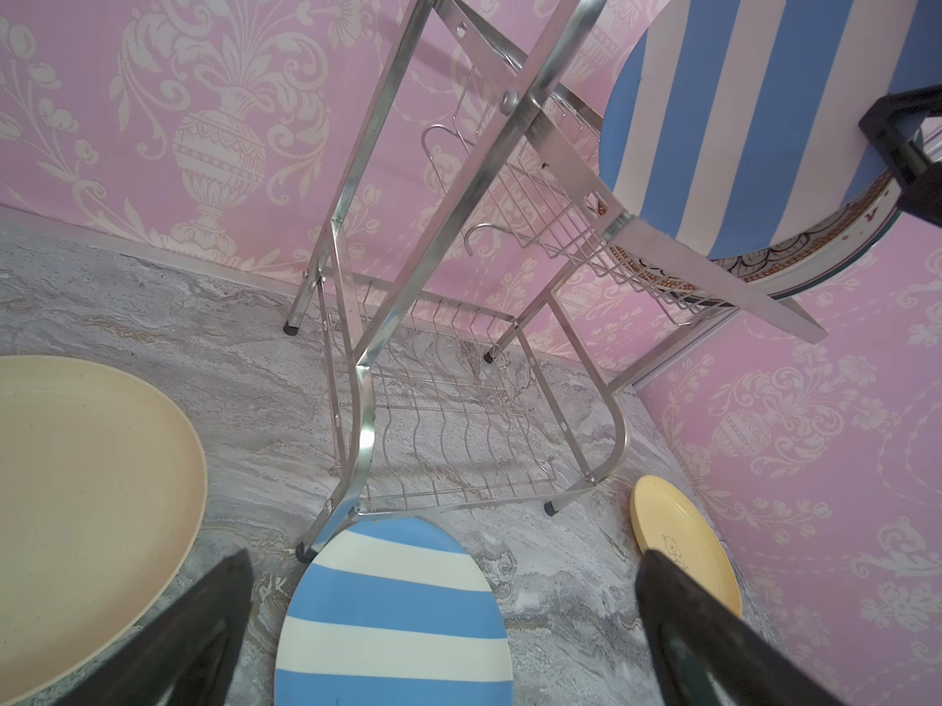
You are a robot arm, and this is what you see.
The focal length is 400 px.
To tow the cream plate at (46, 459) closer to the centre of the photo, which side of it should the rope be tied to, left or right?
right
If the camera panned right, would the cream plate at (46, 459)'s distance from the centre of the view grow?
yes
